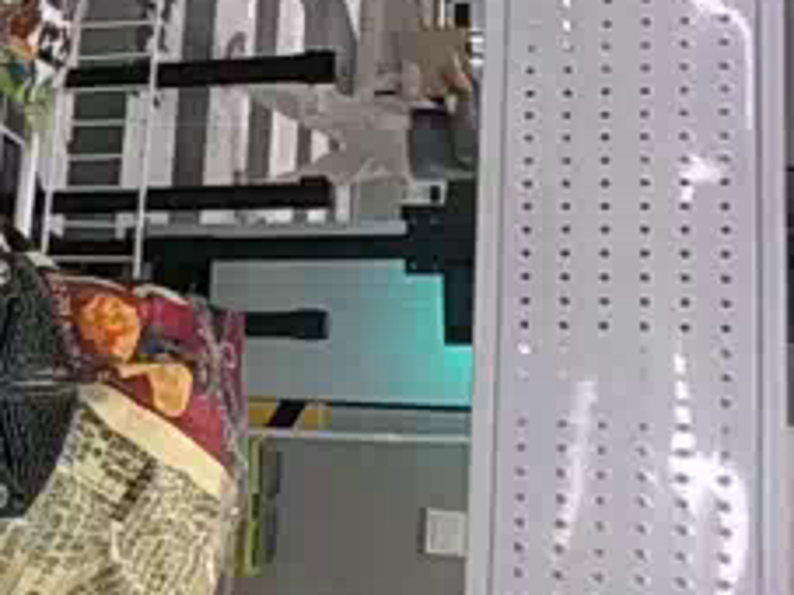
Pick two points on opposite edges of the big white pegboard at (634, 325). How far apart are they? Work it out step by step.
Physical size: about 19.7 cm
Opposite edges: (477, 325), (785, 325)
Apparent size = 785 - 477 = 308 px
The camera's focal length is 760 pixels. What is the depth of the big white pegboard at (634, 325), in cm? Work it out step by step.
Distance from the camera = focal length * physical size / apparent size = 760 * 19.7 / 308 = 48.6 cm
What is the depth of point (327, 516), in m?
2.157
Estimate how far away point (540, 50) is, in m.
0.546
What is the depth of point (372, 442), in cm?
213.9
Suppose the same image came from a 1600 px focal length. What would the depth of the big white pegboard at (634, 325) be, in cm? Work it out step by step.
Distance from the camera = focal length * physical size / apparent size = 1600 * 19.7 / 308 = 102.3 cm
